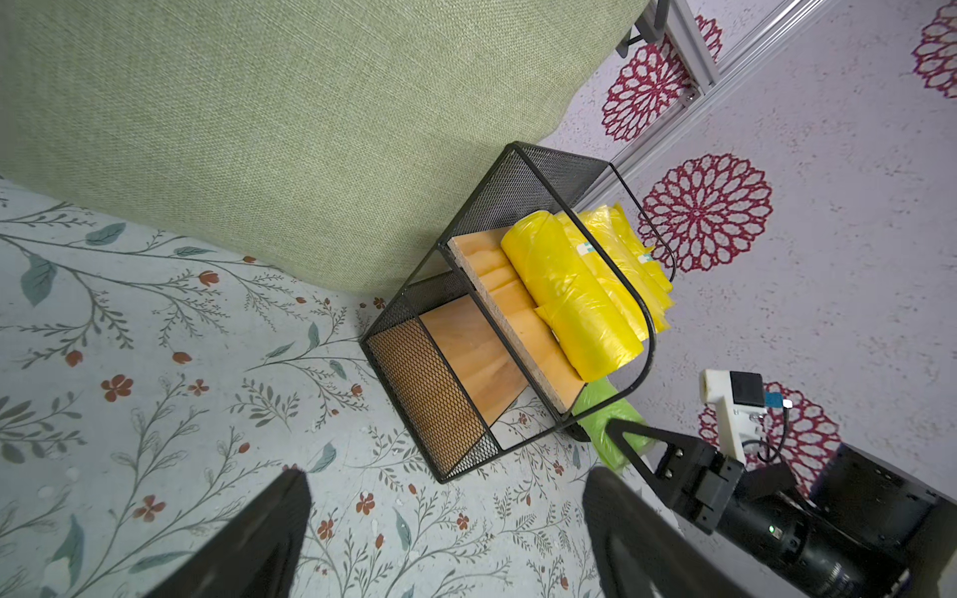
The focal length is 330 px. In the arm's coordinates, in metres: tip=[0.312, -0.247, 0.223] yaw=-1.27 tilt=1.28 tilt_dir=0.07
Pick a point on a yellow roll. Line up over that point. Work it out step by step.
Yellow roll: pixel (596, 337)
Spot straight below the gripper: (260, 561)
Offset right in the image ≈ 0.148 m
Offset up in the image ≈ 0.120 m
Image right, in the arm's axes = (cos(yaw), sin(yaw)) = (cos(-1.27), sin(-1.27)) = (0.296, -0.955)
Image up, in the arm's axes = (-sin(yaw), cos(yaw)) = (0.955, 0.296)
Move = offset right · image right + offset up · image up = 0.148 · (0.296, -0.955) + 0.120 · (0.955, 0.296) = (0.158, -0.106) m
Target = tip + move = (0.312, -0.247) + (0.158, -0.106) = (0.470, -0.353) m
Distance to move = √(0.158² + (-0.106)²) = 0.190 m
Lined up already (within 0.02 m)? 0.190 ≥ 0.02, so no
